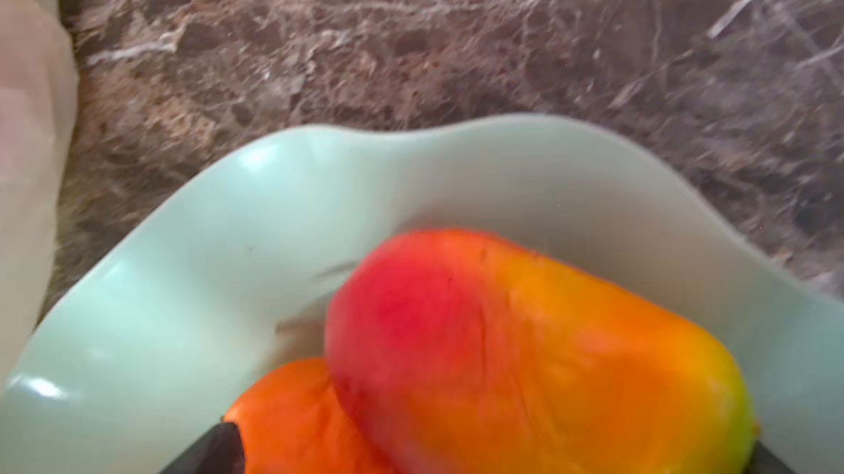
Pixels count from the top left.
Give me the side offset to the dish near [210, 266], measured from the fingertips. In centimeters, please.

left 7.0 centimetres

Project the fingertip-to-dish near [210, 266] vector onto the approach axis: how long is it, in centimeters?

around 3.9 centimetres

Which way, up or down in the wrist camera picture, should the jaws move so they point straight at the dish near [210, 266]?

up

